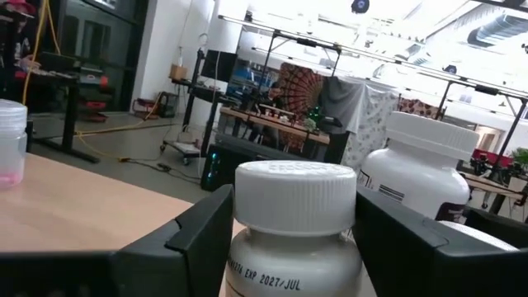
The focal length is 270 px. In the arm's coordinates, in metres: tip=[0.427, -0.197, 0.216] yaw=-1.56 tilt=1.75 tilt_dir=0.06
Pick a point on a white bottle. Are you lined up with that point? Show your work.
White bottle: pixel (294, 227)
Where the gripper would land if it went straight down: below the picture
Offset right in the picture ≈ -0.002 m
Offset up in the picture ≈ -0.029 m, after correcting for the viewing angle (in raw pixels, the point is above the landing spot)
Picture right, in the arm's axes = (cos(yaw), sin(yaw)) = (cos(-1.56), sin(-1.56)) = (0.011, -1.000)
Picture up, in the arm's axes = (-sin(yaw), cos(yaw)) = (1.000, 0.011)
Move = offset right · picture right + offset up · picture up = -0.002 · (0.011, -1.000) + (-0.029) · (1.000, 0.011) = (-0.029, 0.002) m
New position = tip + move = (0.427, -0.197) + (-0.029, 0.002) = (0.398, -0.195) m
Distance to move = √((-0.029)² + 0.002²) = 0.029 m
Lined up (within 0.02 m)? 0.029 ≥ 0.02, so no
